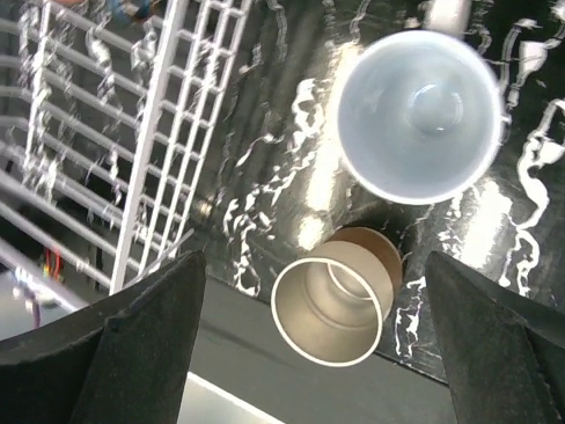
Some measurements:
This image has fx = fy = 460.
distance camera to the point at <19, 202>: 528 millimeters
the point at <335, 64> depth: 329 millimeters
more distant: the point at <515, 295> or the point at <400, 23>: The point at <400, 23>
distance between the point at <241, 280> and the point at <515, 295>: 344 millimeters
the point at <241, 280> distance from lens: 427 millimeters
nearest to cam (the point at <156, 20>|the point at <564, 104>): The point at <564, 104>
